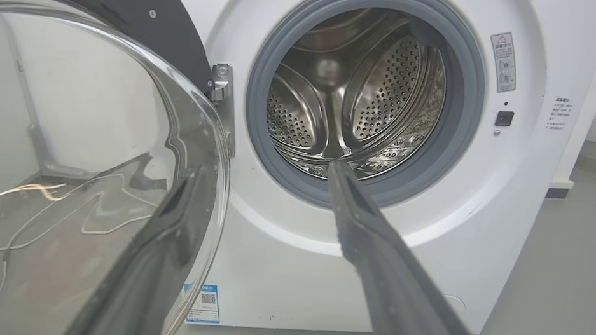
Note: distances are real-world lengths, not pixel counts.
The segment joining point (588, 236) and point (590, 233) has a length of 2 cm.
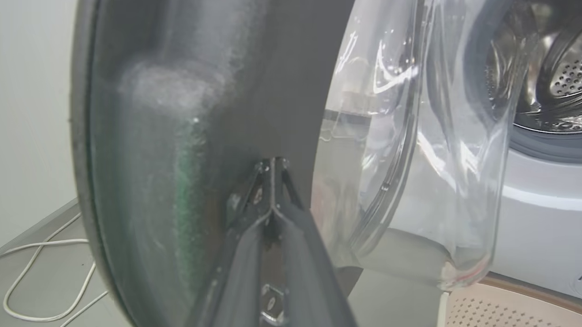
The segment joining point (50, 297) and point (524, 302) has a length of 101 cm.
